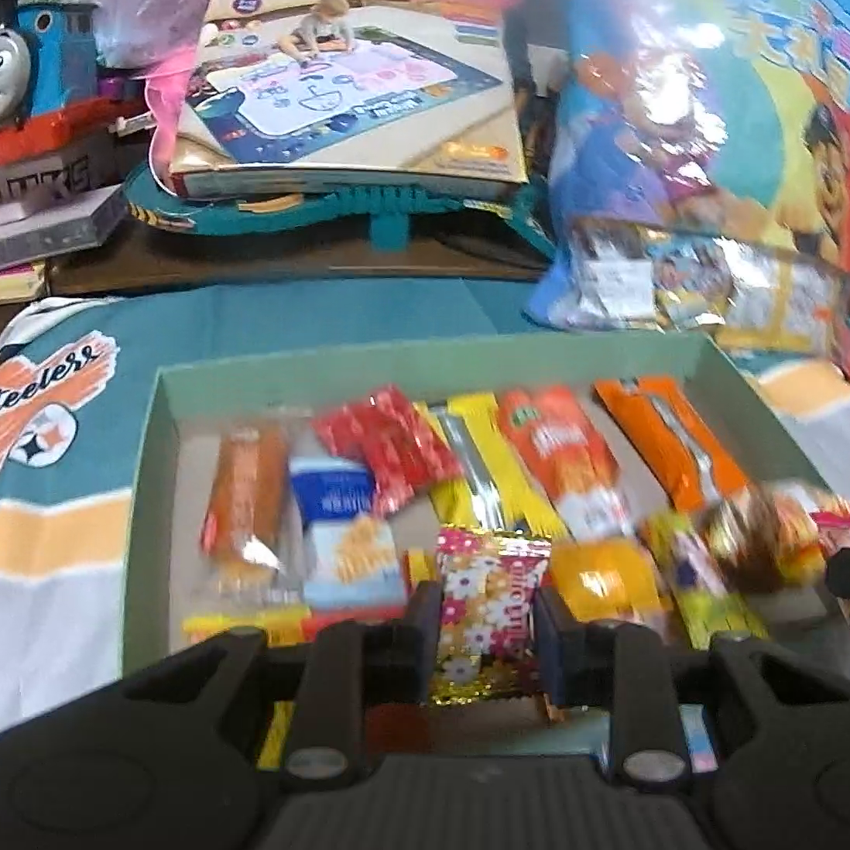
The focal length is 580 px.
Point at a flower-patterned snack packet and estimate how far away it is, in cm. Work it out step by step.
Pixel: (488, 574)
Endpoints: (475, 700), (495, 533)
Apparent size = sqrt((495 - 475)**2 + (700 - 533)**2) = 168 px
True size ~ 4.6 cm
Distance from the camera = focal length * true size / apparent size = 580 * 4.6 / 168 = 15.9 cm
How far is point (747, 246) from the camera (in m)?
0.46
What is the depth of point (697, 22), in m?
0.39
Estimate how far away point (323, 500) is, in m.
0.30
